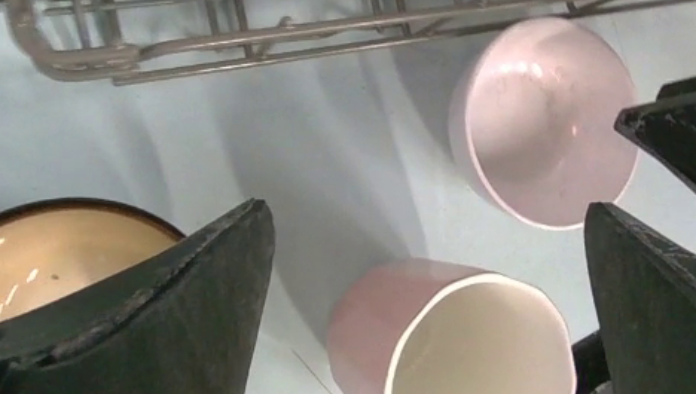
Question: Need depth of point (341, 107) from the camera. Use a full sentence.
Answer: The z-distance from the camera to point (341, 107) is 341 mm.

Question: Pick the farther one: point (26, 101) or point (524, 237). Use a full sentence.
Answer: Of point (26, 101) and point (524, 237), the camera is farther from point (524, 237).

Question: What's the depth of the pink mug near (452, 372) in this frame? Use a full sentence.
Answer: Along the camera's viewing axis, the pink mug near (452, 372) is 311 mm out.

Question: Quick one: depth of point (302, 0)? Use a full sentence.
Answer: In this image, the depth of point (302, 0) is roughly 331 mm.

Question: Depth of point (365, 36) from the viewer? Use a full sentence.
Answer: As far as I can tell, point (365, 36) is 344 mm from the camera.

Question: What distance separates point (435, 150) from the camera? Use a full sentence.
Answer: Point (435, 150) has a depth from the camera of 359 mm.

